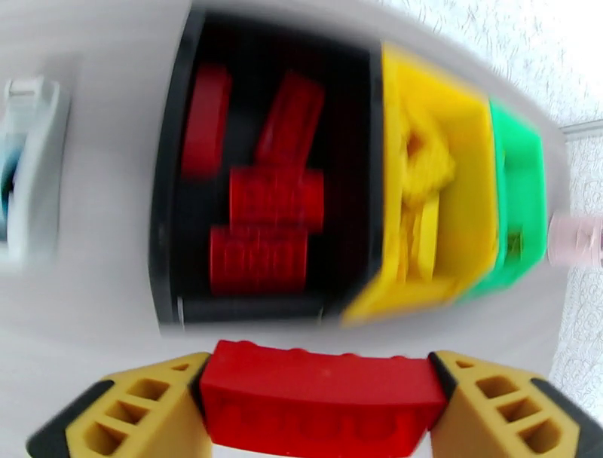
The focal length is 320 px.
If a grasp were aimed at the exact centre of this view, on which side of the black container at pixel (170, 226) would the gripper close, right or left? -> right
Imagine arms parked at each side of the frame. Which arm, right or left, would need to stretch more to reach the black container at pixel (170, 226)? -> right
